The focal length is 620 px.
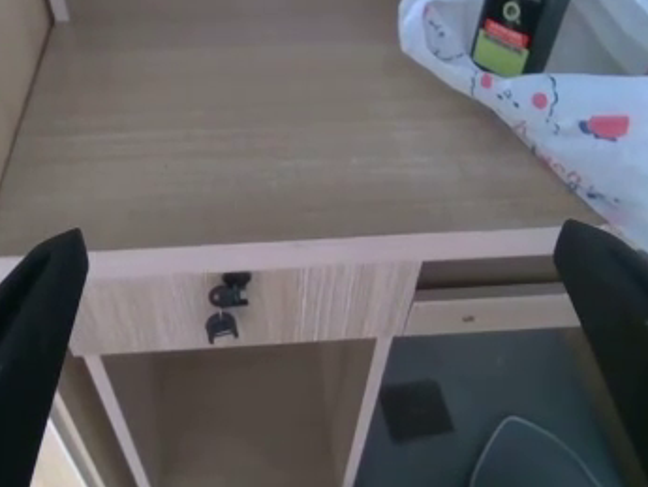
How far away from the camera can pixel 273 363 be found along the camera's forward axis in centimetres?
102.8

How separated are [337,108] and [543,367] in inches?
33.52

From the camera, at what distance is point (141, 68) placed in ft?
1.854

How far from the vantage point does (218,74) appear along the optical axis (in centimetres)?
56.7

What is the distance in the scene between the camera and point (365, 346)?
655 mm

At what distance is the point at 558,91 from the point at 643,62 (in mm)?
182

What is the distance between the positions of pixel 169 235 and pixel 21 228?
0.348ft

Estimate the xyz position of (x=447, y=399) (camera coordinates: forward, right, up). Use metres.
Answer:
(1.146, 0.224, -0.288)

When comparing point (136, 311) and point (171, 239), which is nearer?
point (171, 239)

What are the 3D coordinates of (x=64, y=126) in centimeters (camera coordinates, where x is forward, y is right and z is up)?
(49.8, -21.7, 9.7)

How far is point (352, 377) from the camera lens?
2.419 feet

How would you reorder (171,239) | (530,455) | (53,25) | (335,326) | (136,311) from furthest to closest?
1. (530,455)
2. (53,25)
3. (335,326)
4. (136,311)
5. (171,239)

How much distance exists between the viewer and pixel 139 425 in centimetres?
72.5

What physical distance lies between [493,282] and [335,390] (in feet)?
1.270

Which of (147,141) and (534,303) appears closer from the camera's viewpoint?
(147,141)

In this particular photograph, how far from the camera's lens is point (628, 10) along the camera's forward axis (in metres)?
0.568

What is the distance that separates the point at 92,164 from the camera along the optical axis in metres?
0.470

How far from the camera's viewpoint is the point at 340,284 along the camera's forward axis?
498mm

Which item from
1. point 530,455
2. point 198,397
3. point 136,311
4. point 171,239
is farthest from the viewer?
point 530,455

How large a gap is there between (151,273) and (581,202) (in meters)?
0.326

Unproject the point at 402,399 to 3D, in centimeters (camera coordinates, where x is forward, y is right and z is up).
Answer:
(113.6, 14.1, -28.8)

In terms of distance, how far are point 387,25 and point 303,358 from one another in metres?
0.582
